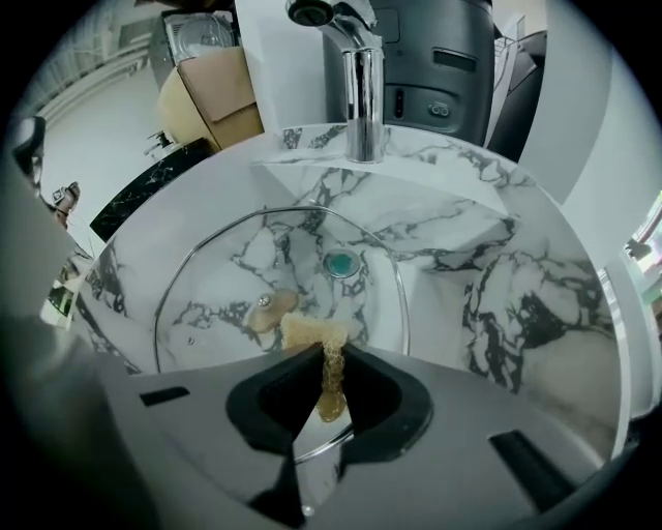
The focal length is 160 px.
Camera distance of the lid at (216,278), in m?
I'd say 0.24 metres.
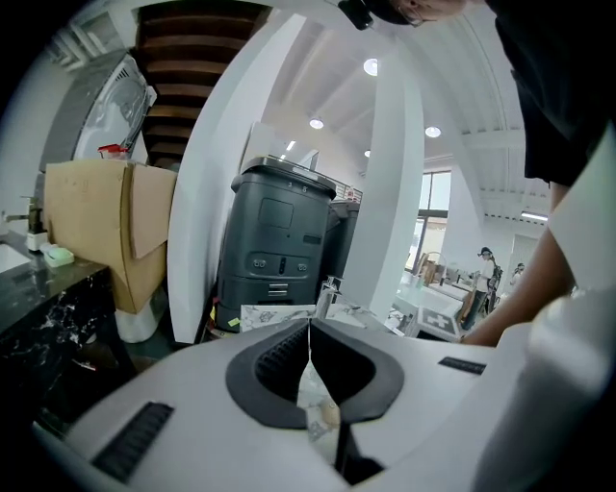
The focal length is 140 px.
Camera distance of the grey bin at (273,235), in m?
I'd say 0.68 metres.
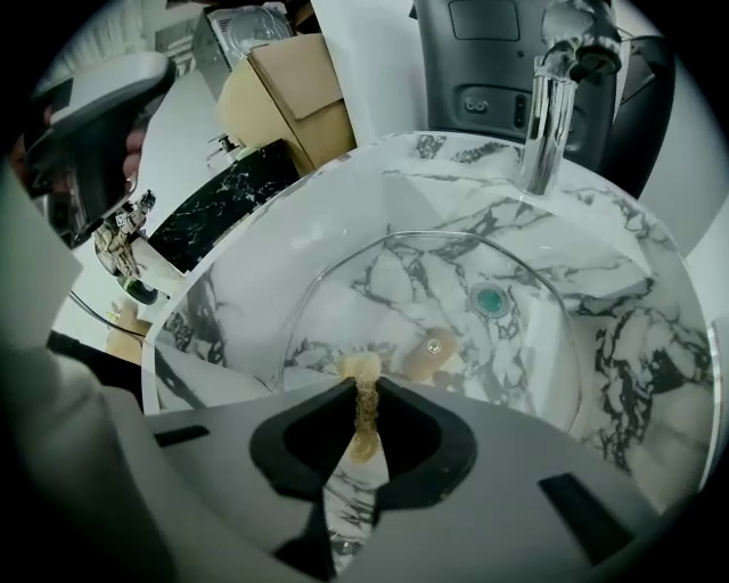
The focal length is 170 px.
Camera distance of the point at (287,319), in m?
I'd say 0.20 metres.
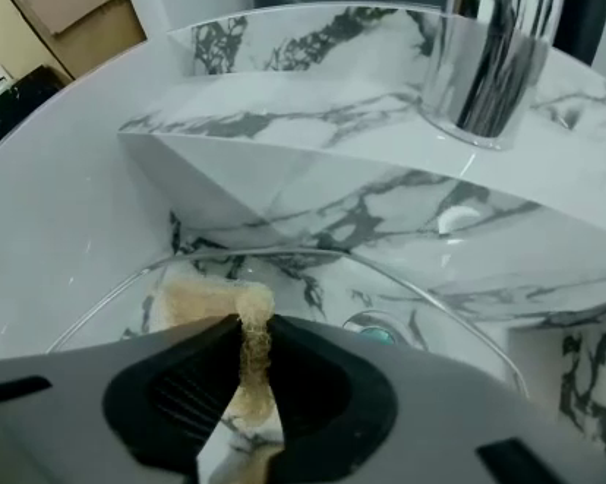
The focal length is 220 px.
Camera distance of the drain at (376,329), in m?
I'd say 0.17 metres.
